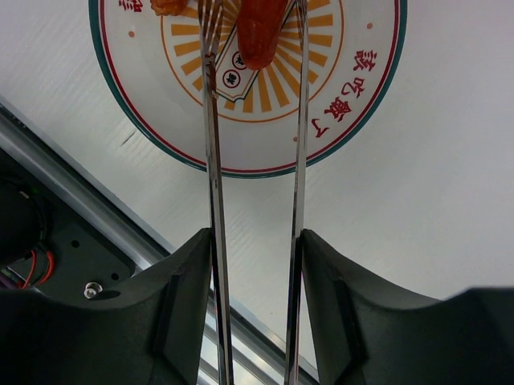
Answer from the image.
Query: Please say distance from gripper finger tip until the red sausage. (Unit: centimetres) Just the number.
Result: 14
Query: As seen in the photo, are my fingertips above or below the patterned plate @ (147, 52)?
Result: below
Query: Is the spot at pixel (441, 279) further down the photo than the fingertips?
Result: yes
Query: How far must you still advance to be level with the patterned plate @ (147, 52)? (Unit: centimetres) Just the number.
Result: 13
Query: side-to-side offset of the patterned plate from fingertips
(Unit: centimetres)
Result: left: 7
